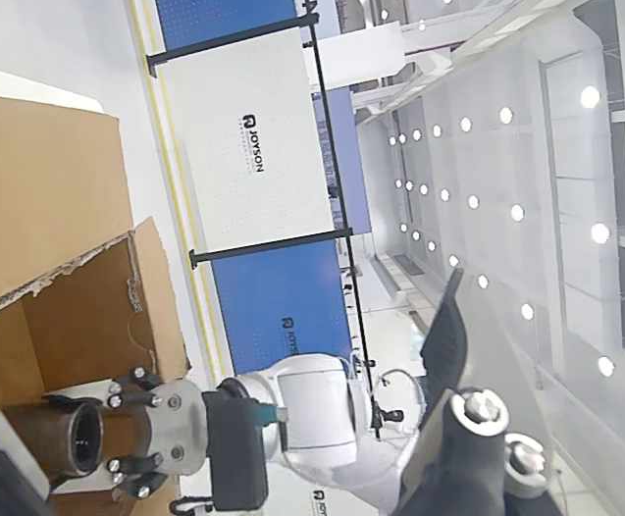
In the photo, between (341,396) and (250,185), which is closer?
(341,396)

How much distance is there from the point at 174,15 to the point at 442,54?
4.145 metres

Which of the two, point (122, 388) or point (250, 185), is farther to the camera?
point (250, 185)

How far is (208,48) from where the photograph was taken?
301.9 cm

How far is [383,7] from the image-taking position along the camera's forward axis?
734.0cm

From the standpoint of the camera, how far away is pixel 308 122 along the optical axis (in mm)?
3109

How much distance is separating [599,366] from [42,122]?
6.278 m

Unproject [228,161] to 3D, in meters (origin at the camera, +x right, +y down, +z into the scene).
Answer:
(-0.569, -0.658, 3.155)

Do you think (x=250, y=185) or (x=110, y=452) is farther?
(x=250, y=185)

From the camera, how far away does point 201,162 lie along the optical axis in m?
3.155

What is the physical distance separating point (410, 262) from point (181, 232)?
16.968 feet

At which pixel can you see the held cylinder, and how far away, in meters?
[81, 434], 0.319 meters

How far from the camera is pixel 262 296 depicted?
11.144ft

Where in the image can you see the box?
(7,192)

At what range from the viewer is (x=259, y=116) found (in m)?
3.096

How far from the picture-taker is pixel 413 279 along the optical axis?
7.378 meters

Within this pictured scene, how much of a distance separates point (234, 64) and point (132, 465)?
309.3cm

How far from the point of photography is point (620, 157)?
4854 millimetres

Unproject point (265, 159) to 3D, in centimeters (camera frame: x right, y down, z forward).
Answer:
(-31.4, -66.1, 315.3)
